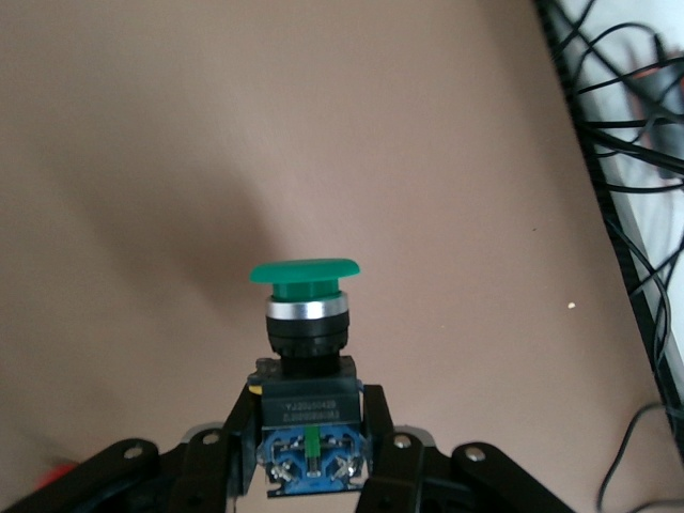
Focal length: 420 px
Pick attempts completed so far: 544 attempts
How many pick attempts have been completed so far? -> So far, 544 pick attempts have been completed.
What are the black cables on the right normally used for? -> They are normally used to carry electrical power or signals between devices.
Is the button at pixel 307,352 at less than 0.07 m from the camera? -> no
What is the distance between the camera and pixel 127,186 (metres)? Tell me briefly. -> The camera is 0.263 m from pixel 127,186.
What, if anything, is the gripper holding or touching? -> A push-button switch
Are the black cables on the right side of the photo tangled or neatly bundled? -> The black cables are loose and tangled.
